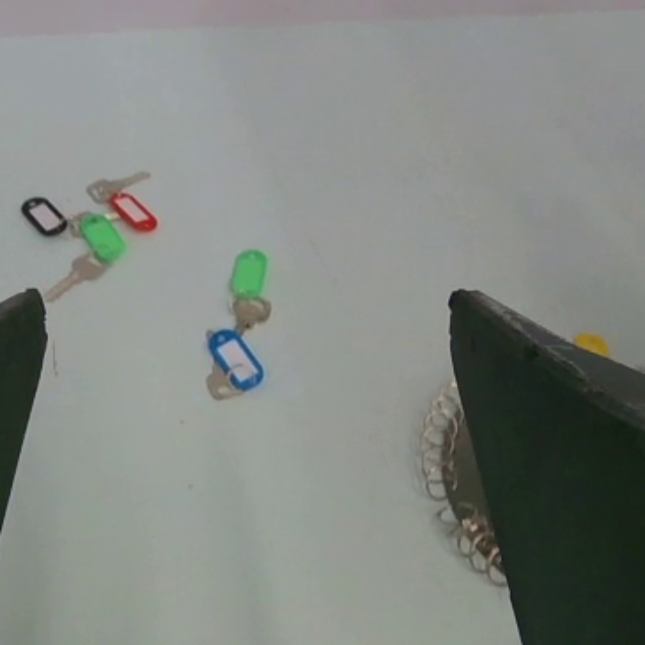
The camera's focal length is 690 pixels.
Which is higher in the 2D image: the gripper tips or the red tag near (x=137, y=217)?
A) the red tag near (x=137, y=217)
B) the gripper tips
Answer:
A)
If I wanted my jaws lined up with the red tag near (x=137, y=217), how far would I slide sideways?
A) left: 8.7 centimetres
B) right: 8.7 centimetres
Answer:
A)
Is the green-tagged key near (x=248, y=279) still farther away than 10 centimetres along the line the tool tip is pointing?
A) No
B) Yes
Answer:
B)
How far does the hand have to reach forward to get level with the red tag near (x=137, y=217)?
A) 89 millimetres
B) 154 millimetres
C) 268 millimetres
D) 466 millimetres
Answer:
C)
